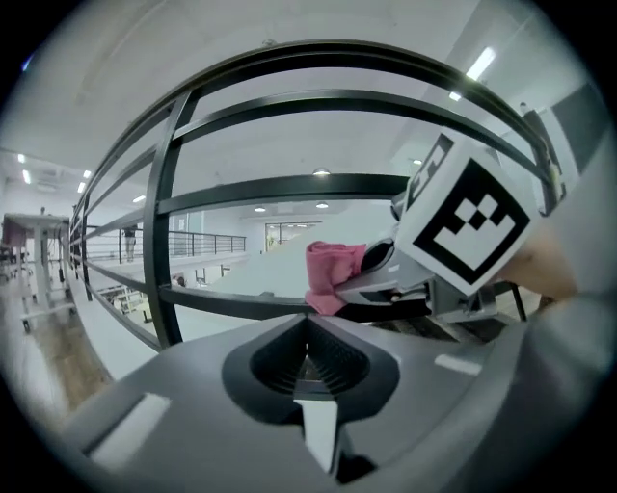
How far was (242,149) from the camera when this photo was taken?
10.892 ft

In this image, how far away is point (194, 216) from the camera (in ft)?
15.064

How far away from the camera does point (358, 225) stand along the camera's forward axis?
1453mm

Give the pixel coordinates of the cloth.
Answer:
(333, 272)

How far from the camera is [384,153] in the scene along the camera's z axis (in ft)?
7.052

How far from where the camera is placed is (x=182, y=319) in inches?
70.12

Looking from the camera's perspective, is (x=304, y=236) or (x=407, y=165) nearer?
(x=304, y=236)

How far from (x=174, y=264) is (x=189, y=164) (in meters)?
2.843

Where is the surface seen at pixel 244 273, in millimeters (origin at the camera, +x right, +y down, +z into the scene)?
(-707, 319, 1623)

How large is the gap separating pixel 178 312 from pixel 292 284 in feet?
6.628

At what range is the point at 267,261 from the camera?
158.6 centimetres

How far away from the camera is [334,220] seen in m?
1.492

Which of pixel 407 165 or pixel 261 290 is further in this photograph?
pixel 407 165

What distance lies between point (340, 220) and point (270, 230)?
6.100 metres

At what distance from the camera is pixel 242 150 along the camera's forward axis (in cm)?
334.9

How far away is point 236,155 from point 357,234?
13.151 feet

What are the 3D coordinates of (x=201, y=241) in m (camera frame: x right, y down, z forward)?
(-3.660, -0.199, 4.576)
